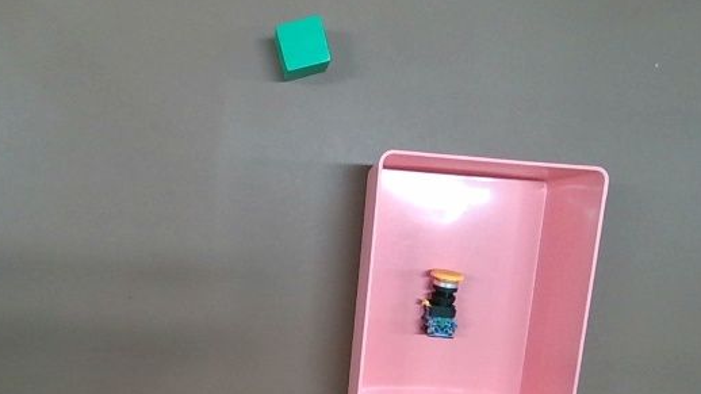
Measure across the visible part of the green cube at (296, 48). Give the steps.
Real size ~ 5.2 cm
Edge pixels: (279, 53), (326, 41)
Apparent size = sqrt((326 - 279)**2 + (53 - 41)**2) = 49 px
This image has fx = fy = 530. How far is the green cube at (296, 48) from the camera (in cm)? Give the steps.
Distance = focal length * real size / apparent size = 530 * 5.2 / 49 = 56.2 cm
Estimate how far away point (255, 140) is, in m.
0.62
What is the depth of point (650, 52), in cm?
61.8
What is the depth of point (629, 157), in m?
0.64
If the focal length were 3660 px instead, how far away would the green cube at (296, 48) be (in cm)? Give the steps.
Distance = focal length * real size / apparent size = 3660 * 5.2 / 49 = 388.4 cm
